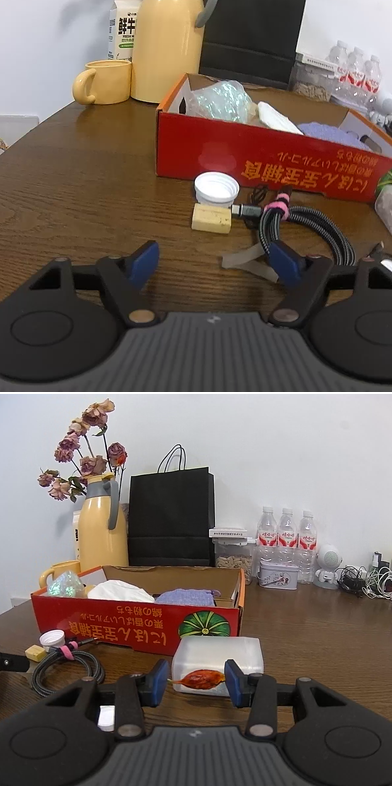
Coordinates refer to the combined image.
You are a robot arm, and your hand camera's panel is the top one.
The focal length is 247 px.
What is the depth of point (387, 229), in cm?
23.2
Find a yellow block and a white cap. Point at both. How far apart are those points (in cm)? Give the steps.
Yellow block: at (212, 222), depth: about 19.2 cm
White cap: at (216, 188), depth: about 22.2 cm
Gap in the image plane: about 2.6 cm
Depth gap = 22.2 - 19.2 = 3.0 cm
Total distance = sqrt(gap in the image plane^2 + depth gap^2) = sqrt(2.6^2 + 3.0^2) = 4.0 cm
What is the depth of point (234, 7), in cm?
46.6
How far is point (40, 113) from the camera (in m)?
0.71
